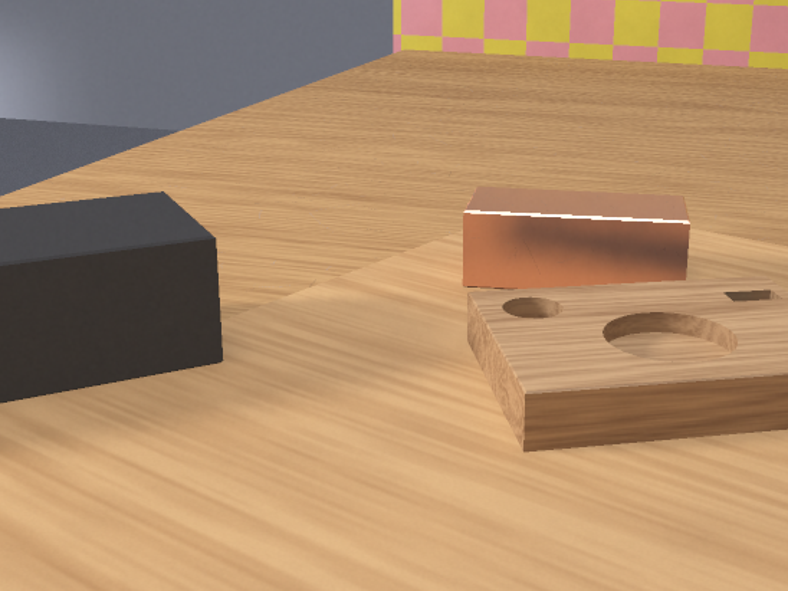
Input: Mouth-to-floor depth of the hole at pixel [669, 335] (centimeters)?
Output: 0.7 cm
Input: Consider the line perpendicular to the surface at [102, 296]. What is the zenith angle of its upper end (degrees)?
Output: 90°
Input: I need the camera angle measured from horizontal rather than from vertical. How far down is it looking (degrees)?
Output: 20°
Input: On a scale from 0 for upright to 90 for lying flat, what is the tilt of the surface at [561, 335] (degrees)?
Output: 90°
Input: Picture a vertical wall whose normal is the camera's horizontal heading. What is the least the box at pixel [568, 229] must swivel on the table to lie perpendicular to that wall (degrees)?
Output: 79°
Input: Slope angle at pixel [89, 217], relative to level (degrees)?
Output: 0°
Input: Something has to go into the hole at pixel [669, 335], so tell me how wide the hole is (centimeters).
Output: 4.1 cm
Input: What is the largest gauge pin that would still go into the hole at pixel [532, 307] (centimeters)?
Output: 2.0 cm
